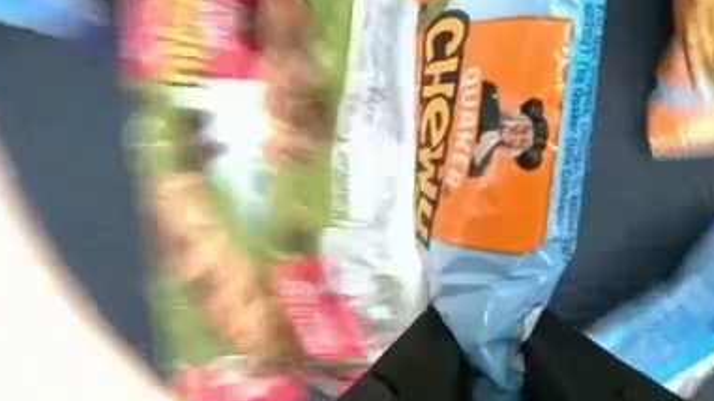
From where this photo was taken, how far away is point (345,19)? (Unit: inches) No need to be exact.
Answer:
7 in
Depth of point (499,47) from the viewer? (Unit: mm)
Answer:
74 mm
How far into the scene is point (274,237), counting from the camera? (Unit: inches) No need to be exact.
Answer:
7 in
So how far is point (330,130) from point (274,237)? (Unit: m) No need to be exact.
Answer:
0.04 m
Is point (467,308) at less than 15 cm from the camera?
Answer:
yep
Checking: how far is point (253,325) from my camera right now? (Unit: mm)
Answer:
190 mm
